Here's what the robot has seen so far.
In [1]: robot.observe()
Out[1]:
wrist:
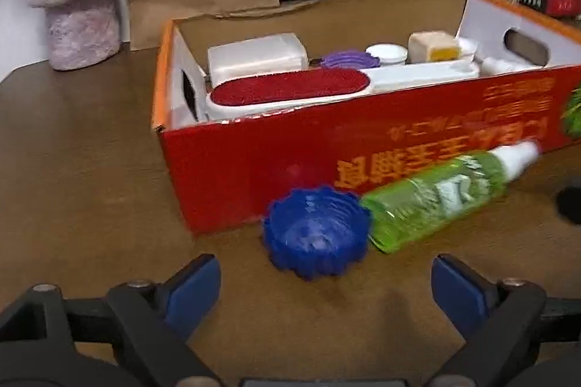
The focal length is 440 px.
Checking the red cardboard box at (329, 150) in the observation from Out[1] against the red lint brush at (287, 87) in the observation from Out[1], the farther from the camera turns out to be the red lint brush.
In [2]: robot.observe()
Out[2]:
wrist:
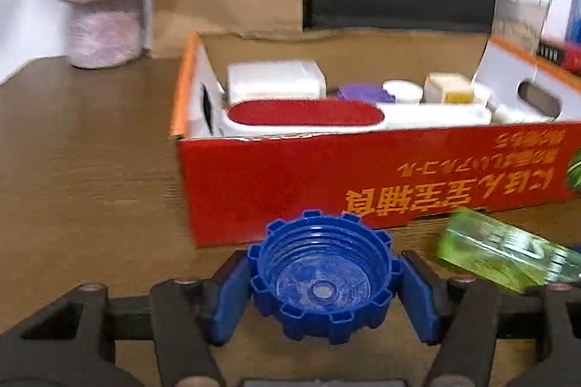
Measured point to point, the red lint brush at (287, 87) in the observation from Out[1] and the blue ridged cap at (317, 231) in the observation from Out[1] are 6 in apart.
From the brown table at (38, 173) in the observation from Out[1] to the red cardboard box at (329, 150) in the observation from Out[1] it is 10 in.
